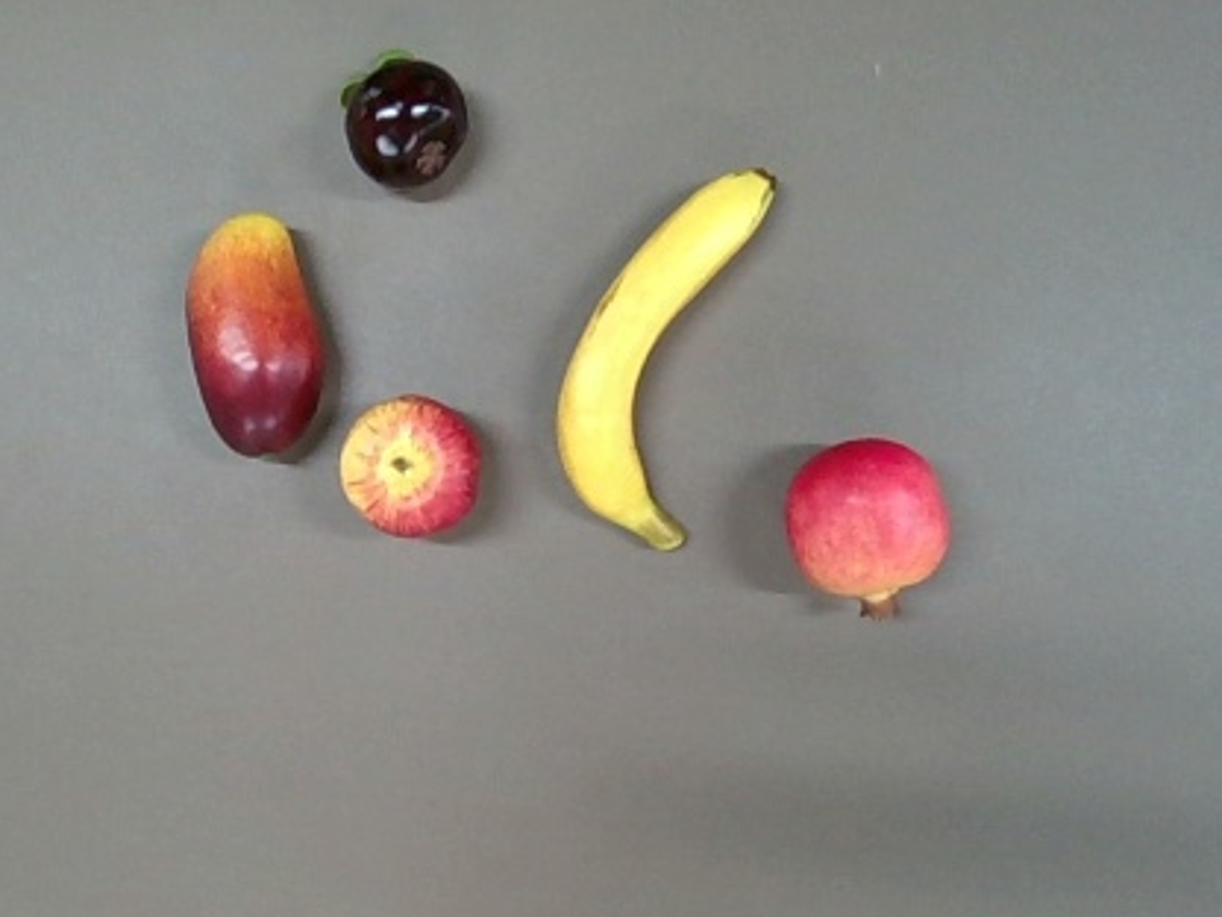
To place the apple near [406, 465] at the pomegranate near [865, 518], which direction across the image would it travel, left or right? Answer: Right.
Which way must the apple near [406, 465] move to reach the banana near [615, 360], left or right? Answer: Right.
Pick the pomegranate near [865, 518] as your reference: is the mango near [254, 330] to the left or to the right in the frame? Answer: Left.
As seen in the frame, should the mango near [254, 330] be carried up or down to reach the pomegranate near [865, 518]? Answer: Down.
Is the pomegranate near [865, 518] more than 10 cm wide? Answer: No.
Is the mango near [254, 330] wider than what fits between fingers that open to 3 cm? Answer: Yes.
